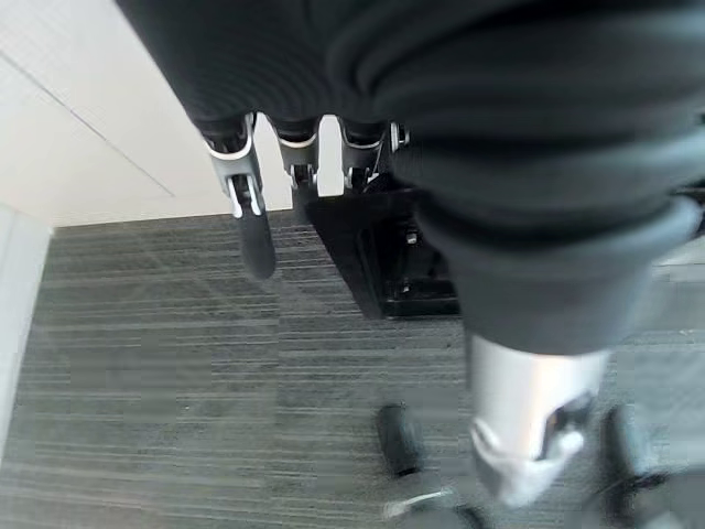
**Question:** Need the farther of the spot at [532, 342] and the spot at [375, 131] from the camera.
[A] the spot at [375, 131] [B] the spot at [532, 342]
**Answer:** A

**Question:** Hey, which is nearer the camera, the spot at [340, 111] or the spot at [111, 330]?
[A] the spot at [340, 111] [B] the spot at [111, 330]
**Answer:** A

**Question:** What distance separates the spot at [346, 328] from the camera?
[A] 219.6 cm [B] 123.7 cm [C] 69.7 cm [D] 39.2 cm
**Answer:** C

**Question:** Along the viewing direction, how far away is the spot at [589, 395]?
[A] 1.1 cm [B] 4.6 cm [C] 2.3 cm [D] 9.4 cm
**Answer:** D

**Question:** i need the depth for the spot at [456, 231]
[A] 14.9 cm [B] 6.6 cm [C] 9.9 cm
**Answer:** B

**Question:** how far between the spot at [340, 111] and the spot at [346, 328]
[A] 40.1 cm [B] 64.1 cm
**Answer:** B

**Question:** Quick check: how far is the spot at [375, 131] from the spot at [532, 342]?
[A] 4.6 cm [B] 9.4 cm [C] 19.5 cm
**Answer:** B

